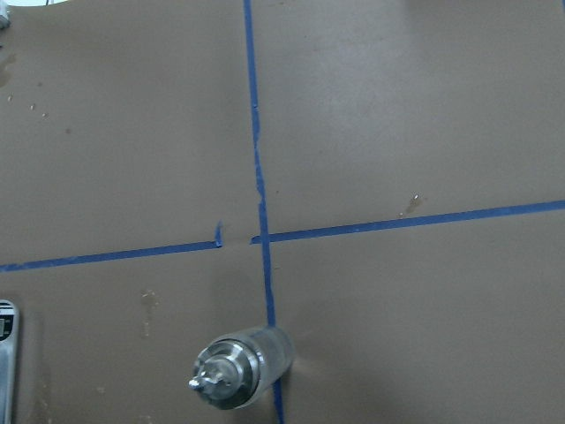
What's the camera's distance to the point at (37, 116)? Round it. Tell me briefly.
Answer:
Maybe 59 cm.
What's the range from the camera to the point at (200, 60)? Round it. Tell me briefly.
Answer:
The depth is 57 cm.
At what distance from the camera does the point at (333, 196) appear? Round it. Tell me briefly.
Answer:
Roughly 50 cm.
